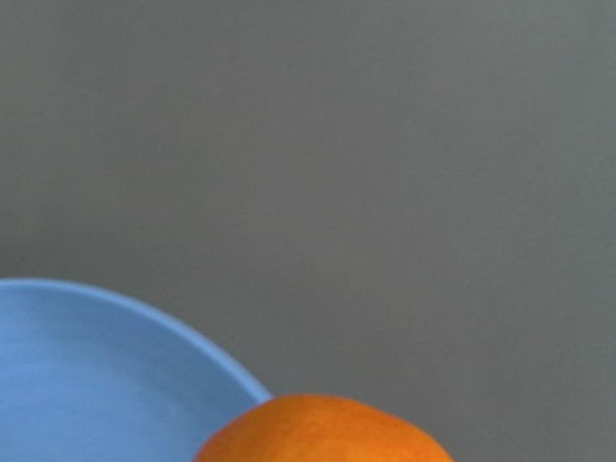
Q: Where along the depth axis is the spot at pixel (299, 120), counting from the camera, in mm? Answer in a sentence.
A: I'd estimate 233 millimetres.
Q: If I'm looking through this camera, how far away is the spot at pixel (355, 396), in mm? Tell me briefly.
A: Depth: 224 millimetres.
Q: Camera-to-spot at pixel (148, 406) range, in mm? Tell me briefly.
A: Approximately 223 millimetres.
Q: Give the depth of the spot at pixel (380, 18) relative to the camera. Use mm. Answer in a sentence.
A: That's 232 millimetres.
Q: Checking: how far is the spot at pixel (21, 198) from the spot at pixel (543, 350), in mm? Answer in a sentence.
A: I get 196 millimetres.
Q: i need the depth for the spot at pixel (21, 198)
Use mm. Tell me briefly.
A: 245 millimetres.
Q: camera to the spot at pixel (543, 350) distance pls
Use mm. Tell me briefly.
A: Looks like 218 millimetres.
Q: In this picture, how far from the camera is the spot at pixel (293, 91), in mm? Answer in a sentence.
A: The spot at pixel (293, 91) sits about 234 millimetres away.
